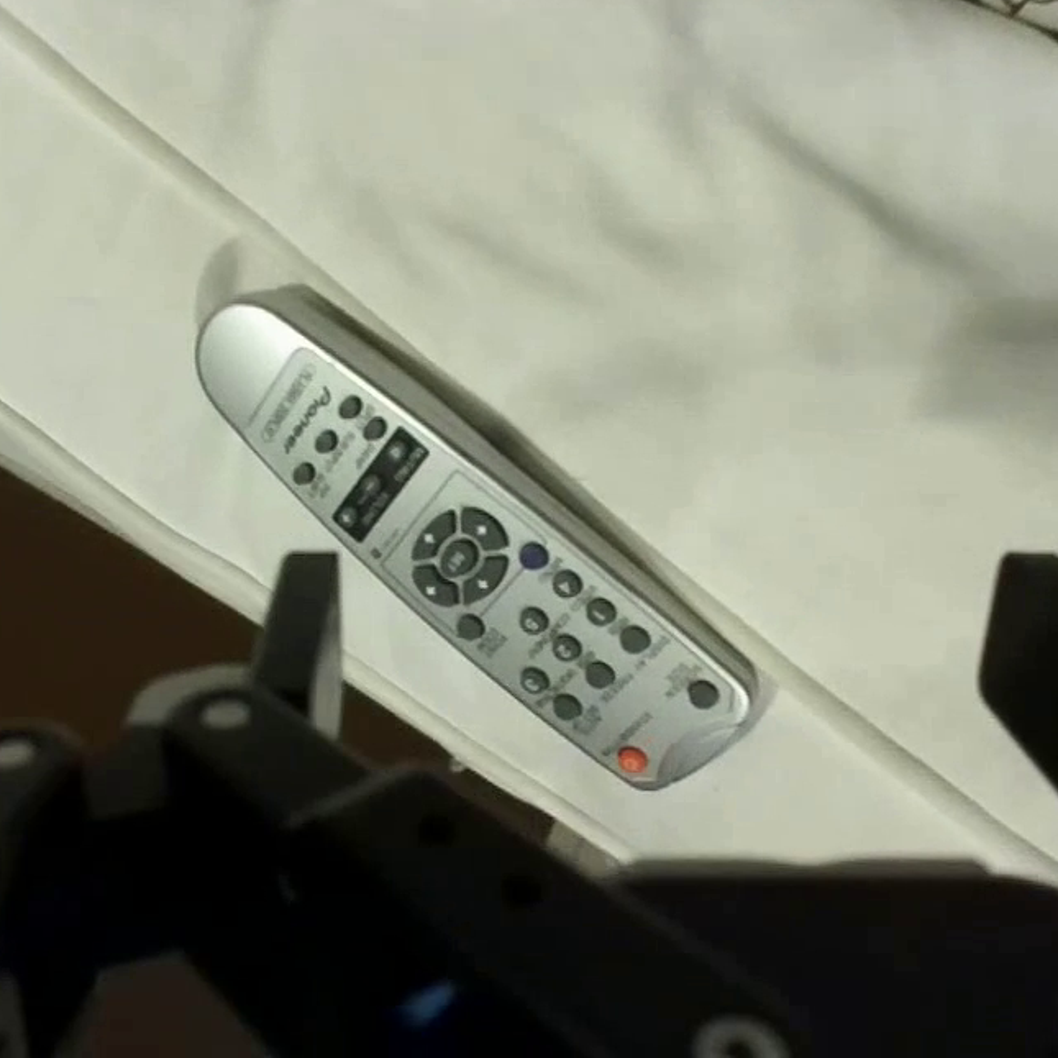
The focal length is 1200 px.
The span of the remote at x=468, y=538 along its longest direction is 7 in.
